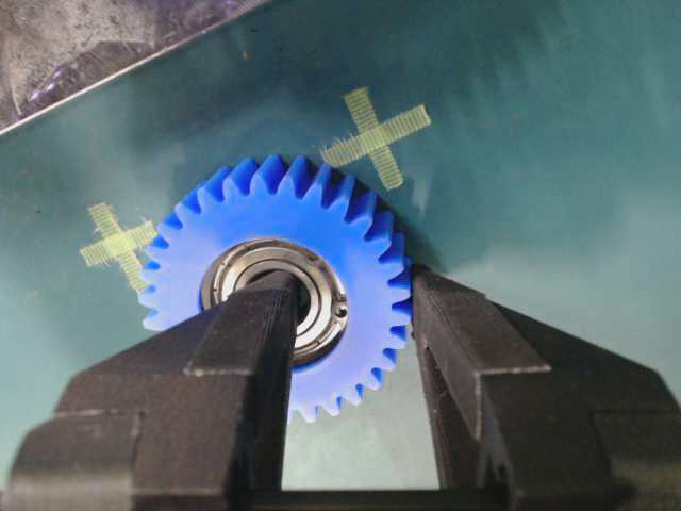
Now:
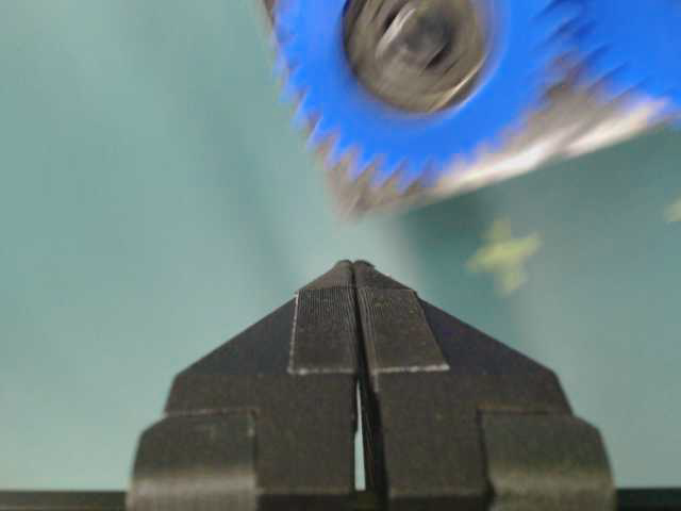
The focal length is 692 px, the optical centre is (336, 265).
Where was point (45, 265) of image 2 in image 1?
out of view
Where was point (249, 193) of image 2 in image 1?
out of view
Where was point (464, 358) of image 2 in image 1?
on the gripper
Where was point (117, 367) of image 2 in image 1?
out of view
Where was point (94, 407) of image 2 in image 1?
out of view
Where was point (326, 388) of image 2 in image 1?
on the gripper
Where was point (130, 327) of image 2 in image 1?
out of view
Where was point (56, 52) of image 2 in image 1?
out of view
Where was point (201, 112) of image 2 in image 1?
out of view
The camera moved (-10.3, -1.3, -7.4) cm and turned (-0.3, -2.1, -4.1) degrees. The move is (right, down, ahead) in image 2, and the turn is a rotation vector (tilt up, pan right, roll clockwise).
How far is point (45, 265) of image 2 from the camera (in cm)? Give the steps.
In image 1: out of view, so can't triangulate
Depth by eye ≈ 27.9 cm
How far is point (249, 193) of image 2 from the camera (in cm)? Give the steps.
In image 1: out of view, so can't triangulate
Depth by eye ≈ 25.4 cm
